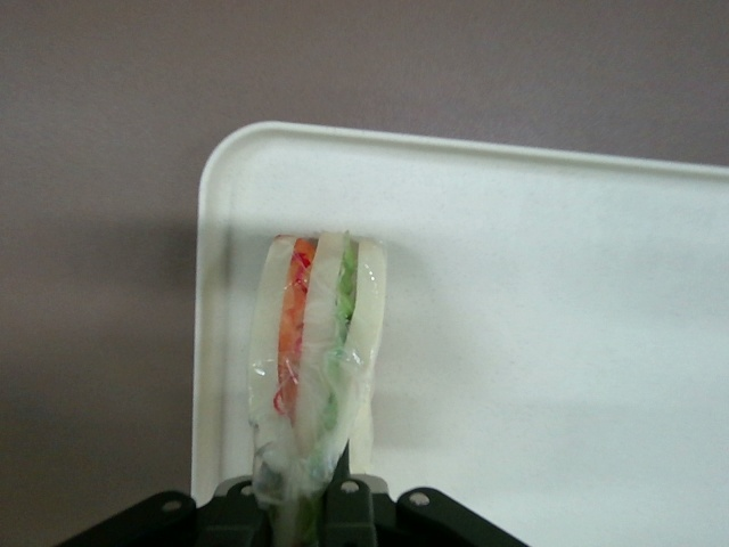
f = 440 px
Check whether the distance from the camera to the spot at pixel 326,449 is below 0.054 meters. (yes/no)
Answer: no
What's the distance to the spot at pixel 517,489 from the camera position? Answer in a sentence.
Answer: The spot at pixel 517,489 is at a depth of 0.236 meters.
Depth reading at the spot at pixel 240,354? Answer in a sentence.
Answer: The spot at pixel 240,354 is at a depth of 0.228 meters.
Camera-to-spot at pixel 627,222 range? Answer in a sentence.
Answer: The range from the camera to the spot at pixel 627,222 is 0.213 meters.
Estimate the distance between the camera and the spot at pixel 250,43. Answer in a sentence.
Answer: The camera depth at the spot at pixel 250,43 is 0.207 meters.
